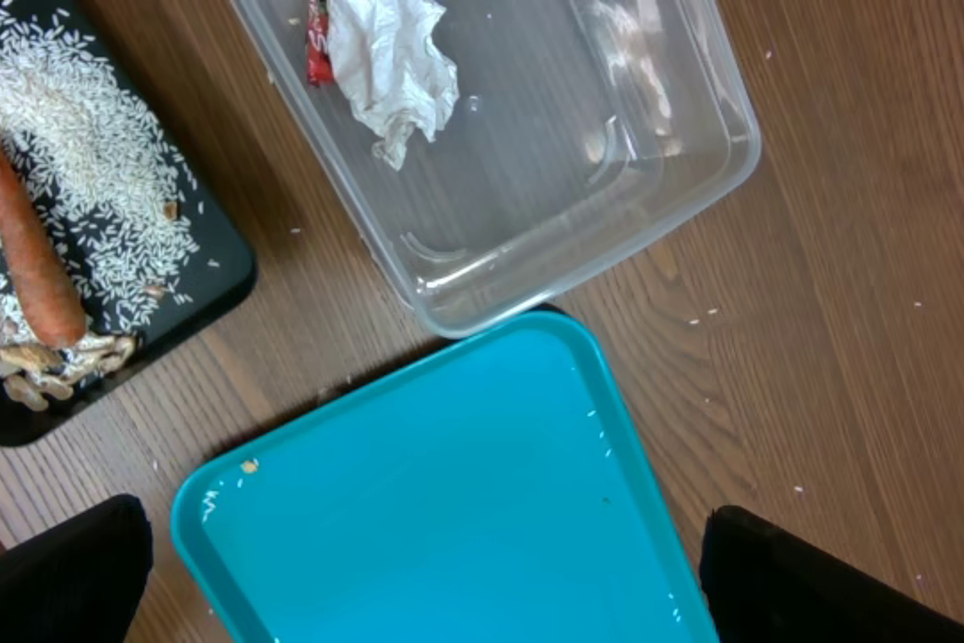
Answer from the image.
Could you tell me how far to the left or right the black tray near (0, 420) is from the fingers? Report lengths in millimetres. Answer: left: 251
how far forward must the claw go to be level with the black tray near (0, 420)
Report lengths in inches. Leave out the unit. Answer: 8.1
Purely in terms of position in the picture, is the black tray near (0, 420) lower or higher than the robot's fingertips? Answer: higher
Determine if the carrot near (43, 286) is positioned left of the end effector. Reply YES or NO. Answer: YES
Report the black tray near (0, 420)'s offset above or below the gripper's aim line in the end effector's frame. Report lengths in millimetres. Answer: down: 127
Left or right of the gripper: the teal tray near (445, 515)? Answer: right
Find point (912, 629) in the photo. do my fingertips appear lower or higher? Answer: higher
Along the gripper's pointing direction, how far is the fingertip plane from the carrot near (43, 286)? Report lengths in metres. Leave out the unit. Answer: 0.217
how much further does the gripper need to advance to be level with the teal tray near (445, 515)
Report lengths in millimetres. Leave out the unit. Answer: 230
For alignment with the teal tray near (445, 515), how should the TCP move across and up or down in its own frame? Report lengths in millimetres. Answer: right: 11, down: 222
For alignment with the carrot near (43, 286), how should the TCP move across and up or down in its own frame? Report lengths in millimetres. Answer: left: 209, down: 47
